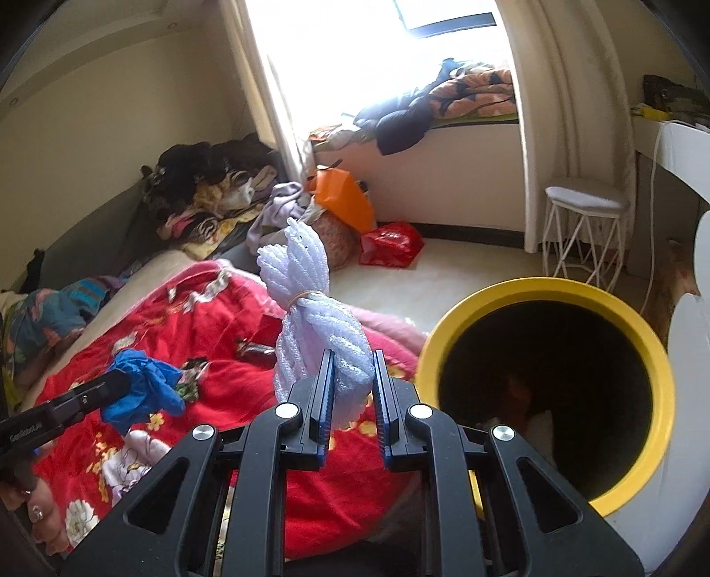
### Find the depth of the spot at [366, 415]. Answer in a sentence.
Its depth is about 234 mm.

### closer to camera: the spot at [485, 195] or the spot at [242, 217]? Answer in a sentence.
The spot at [485, 195] is closest.

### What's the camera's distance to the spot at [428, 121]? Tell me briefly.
Estimated at 1099 mm.

